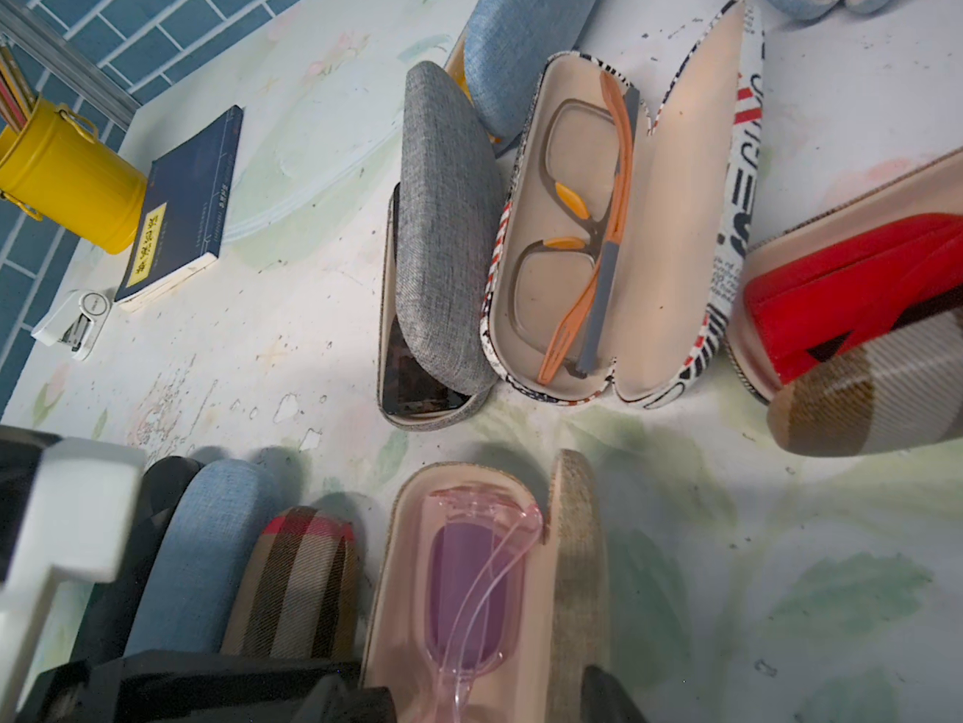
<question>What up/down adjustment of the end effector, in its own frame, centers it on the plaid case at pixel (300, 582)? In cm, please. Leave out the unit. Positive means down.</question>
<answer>7.5</answer>
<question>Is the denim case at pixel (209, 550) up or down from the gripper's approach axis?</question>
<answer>down</answer>
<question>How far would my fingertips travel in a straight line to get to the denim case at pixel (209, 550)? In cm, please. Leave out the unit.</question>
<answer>20.7</answer>
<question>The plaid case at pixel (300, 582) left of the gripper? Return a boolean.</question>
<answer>true</answer>
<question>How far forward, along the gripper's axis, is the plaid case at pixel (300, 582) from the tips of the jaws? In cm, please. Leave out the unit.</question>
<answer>10.3</answer>
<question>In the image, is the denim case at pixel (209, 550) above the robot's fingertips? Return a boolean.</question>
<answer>true</answer>
